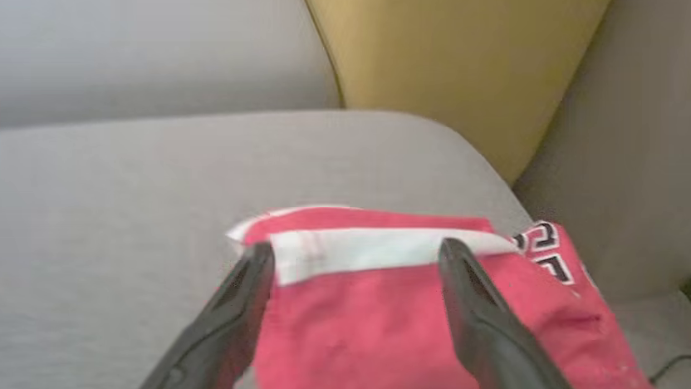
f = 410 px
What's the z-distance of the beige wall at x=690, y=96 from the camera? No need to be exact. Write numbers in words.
forty-six centimetres
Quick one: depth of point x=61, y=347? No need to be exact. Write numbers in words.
twenty-one centimetres
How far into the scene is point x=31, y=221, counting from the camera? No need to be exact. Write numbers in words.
twenty-seven centimetres
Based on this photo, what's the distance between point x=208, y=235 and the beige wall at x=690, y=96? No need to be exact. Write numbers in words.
fifty-four centimetres
